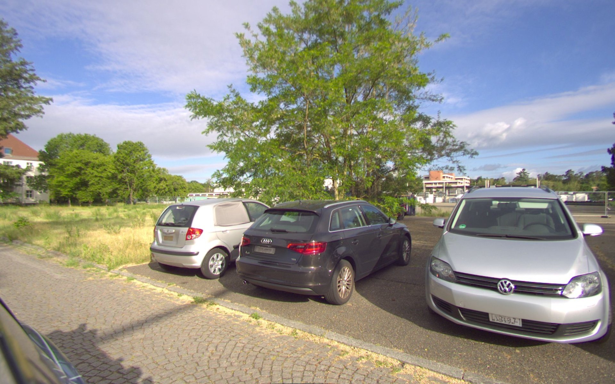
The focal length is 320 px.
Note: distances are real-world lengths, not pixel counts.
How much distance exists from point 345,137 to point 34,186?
8725cm

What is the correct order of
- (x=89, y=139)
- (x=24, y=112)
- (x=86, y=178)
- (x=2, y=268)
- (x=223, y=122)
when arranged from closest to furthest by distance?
1. (x=2, y=268)
2. (x=223, y=122)
3. (x=24, y=112)
4. (x=86, y=178)
5. (x=89, y=139)

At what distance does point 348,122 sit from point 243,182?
4181 mm

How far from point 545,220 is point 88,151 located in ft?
293

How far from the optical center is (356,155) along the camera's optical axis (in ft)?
37.2

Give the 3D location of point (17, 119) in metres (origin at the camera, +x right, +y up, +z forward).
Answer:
(-48.32, 11.71, 54.18)

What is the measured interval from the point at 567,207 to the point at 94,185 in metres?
69.2

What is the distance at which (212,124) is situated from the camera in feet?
36.4

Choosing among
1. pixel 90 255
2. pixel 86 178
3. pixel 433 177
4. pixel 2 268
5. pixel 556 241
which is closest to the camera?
pixel 556 241

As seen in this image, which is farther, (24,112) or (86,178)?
(86,178)

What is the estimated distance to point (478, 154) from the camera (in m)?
14.3

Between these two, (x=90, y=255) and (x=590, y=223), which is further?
(x=90, y=255)

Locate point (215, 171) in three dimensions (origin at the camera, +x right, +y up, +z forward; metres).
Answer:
(-3.10, 0.69, 11.28)

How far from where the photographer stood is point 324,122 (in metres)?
9.45

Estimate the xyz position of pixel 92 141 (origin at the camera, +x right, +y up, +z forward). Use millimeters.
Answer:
(-51714, 11783, 78707)

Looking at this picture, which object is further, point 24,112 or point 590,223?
point 24,112

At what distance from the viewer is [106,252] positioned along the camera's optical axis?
8169mm

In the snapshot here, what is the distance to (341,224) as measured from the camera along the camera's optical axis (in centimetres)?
471

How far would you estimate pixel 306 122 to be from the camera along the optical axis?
429 inches

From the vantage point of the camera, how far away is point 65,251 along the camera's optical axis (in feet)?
29.8

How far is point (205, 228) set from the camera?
5.86 m

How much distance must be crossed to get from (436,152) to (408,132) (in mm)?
4117

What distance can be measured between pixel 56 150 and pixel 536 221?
309 ft
